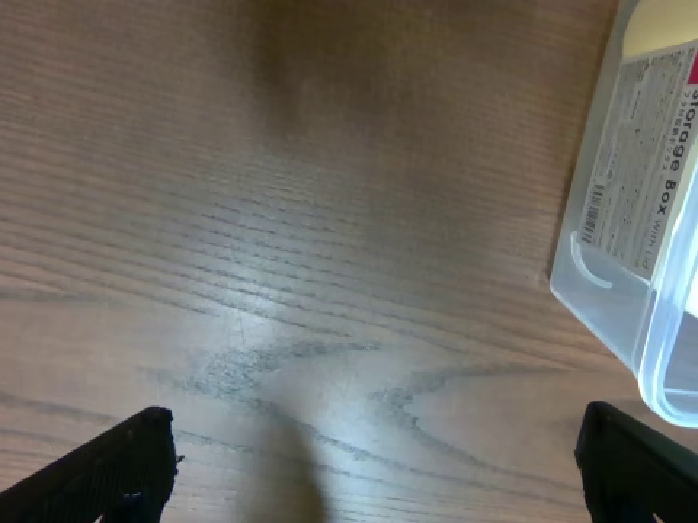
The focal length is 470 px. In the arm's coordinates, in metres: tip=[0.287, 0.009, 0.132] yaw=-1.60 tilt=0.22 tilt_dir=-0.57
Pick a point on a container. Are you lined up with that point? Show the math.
Container: pixel (688, 45)
Spot straight below the gripper: (331, 254)
Offset right in the image ≈ 0.118 m
Offset up in the image ≈ 0.088 m
Image right, in the arm's axes = (cos(yaw), sin(yaw)) = (cos(-1.60), sin(-1.60)) = (-0.029, -1.000)
Image up, in the arm's axes = (-sin(yaw), cos(yaw)) = (1.000, -0.029)
Move = offset right · image right + offset up · image up = 0.118 · (-0.029, -1.000) + 0.088 · (1.000, -0.029) = (0.085, -0.121) m
Goal = tip + move = (0.287, 0.009) + (0.085, -0.121) = (0.372, -0.112) m
Distance to move = √(0.085² + (-0.121)²) = 0.148 m
Lined up (within 0.02 m)? 0.148 ≥ 0.02, so no
